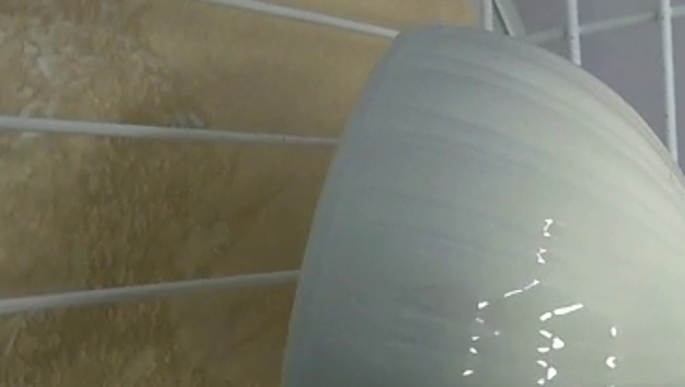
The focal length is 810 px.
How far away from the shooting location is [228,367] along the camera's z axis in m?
0.210

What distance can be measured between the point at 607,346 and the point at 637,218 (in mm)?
20

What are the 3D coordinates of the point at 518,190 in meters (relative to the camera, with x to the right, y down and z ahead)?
(0.025, 0.000, 0.111)

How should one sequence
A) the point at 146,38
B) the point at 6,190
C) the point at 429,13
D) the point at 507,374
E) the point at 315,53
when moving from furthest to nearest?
the point at 429,13 → the point at 315,53 → the point at 146,38 → the point at 6,190 → the point at 507,374

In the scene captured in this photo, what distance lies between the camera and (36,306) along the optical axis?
0.601 ft

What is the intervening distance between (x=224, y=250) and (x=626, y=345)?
0.411 ft

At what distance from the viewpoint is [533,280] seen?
10.6 cm

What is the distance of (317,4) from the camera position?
236 millimetres

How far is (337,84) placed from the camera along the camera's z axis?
239 millimetres

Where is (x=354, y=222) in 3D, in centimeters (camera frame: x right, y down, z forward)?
(0.2, 0.4, 11.0)

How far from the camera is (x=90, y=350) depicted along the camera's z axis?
0.190 m

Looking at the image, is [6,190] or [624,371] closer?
[624,371]

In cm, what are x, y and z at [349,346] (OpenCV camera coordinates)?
(0.1, 2.0, 10.6)

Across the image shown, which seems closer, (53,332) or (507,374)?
(507,374)

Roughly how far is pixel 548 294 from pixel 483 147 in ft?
0.076

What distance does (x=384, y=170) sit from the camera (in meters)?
0.113

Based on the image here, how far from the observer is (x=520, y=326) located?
104 millimetres

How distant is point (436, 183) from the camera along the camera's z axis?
11.2 centimetres

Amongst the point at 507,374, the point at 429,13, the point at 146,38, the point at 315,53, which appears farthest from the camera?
the point at 429,13

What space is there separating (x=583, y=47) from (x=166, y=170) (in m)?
0.191

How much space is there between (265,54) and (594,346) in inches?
5.59

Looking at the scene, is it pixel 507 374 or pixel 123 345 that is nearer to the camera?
pixel 507 374

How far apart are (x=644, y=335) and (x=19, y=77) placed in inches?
5.46
